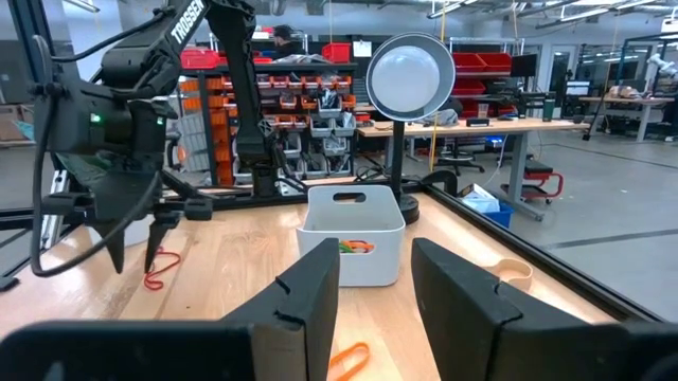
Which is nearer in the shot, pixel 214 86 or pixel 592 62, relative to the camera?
pixel 214 86

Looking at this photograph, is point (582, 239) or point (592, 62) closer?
point (582, 239)

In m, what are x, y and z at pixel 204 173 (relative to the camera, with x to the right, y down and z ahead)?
(-1.137, -0.171, 2.863)

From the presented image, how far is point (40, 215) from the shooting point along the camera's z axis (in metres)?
0.373

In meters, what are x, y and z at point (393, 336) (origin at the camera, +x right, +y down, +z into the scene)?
(0.054, 0.147, 0.353)

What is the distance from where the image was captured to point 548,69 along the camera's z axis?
16.466 feet

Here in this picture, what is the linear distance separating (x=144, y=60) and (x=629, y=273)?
255.7 cm

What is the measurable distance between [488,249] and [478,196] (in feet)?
6.793

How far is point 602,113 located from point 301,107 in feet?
17.300

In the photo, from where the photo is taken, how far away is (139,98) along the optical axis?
38.0cm

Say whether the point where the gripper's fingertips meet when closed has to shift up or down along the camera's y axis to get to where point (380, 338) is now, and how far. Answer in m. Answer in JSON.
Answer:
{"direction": "down", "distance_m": 0.130}

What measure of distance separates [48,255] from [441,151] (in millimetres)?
3678

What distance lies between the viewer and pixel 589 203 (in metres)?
3.078

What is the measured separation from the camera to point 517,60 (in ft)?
13.021

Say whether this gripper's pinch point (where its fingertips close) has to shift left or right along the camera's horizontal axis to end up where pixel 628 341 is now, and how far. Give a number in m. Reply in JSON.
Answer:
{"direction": "right", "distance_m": 0.019}

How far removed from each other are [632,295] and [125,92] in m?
2.349

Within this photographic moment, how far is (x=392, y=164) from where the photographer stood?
0.732 metres

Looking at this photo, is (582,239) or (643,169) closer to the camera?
(582,239)

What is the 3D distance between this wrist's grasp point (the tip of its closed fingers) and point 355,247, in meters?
0.309

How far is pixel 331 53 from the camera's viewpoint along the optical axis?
2.306 metres

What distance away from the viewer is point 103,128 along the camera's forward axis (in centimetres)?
34.7

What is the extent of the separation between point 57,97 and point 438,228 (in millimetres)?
551

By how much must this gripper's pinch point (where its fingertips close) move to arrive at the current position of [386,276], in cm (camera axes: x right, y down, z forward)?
(4.6, 8.6, 32.0)

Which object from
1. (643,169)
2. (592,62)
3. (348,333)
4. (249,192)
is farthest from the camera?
(592,62)

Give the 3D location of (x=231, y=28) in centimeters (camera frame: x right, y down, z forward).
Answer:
(-18.8, -28.5, 58.5)

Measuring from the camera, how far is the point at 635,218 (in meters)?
2.743

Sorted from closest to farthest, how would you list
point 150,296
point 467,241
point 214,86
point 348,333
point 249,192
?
point 348,333, point 150,296, point 467,241, point 249,192, point 214,86
